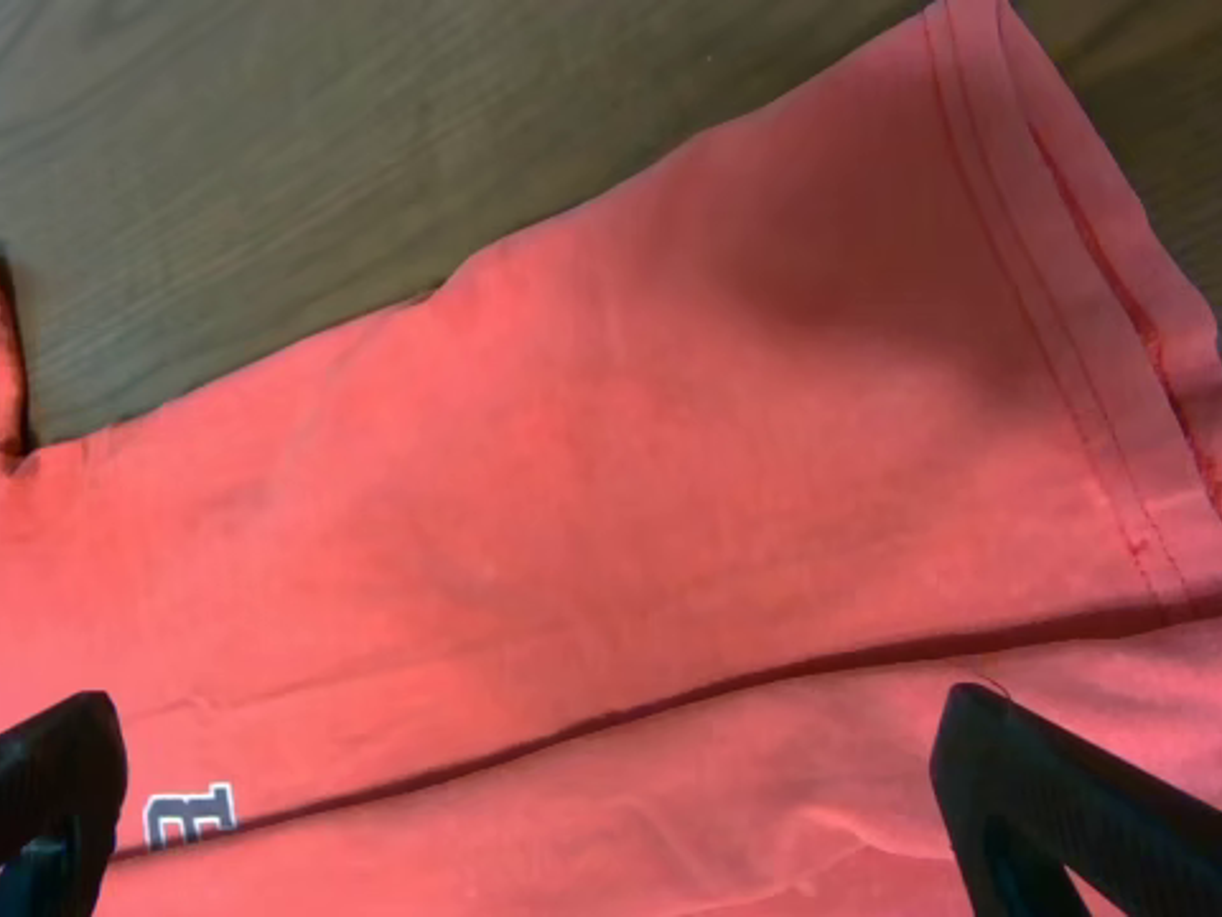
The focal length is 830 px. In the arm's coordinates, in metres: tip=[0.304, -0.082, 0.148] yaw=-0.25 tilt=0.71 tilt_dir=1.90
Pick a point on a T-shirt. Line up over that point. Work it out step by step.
T-shirt: at (525, 589)
Spot straight below the gripper: (760, 653)
Gap right in the image ≈ -0.075 m
Gap up in the image ≈ 0.018 m
Image right, in the arm's axes = (cos(yaw), sin(yaw)) = (cos(-0.25), sin(-0.25)) = (0.969, -0.247)
Image up, in the arm's axes = (-sin(yaw), cos(yaw)) = (0.247, 0.969)
Move = gap right · image right + gap up · image up = -0.075 · (0.969, -0.247) + 0.018 · (0.247, 0.969) = (-0.068, 0.036) m
New position = tip + move = (0.304, -0.082) + (-0.068, 0.036) = (0.236, -0.046) m
Distance to move = √((-0.068)² + 0.036²) = 0.077 m
Lined up before the move (within 0.02 m)? 0.077 ≥ 0.02, so no
